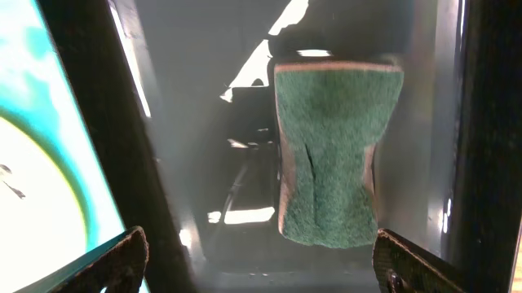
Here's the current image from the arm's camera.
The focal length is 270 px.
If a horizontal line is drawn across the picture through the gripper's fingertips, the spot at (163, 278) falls below it.
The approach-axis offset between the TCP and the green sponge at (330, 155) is 38 mm.
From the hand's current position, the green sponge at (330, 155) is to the right.
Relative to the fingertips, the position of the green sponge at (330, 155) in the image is higher.
